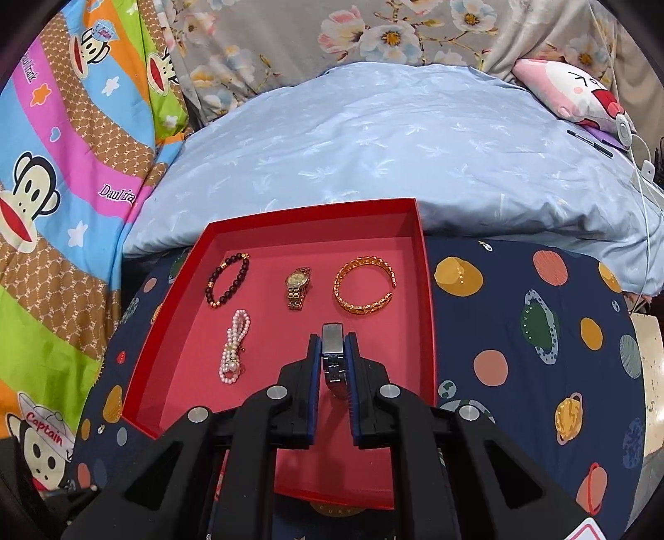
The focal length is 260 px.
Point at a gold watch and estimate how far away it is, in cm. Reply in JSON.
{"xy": [297, 288], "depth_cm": 23.5}
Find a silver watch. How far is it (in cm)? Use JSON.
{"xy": [333, 362], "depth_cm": 11.5}
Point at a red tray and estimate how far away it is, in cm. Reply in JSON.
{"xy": [428, 299], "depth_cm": 16.5}
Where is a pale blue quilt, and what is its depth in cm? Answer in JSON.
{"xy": [394, 137], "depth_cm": 35.5}
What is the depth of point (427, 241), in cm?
25.5
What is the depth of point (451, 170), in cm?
27.1
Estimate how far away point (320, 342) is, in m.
0.120
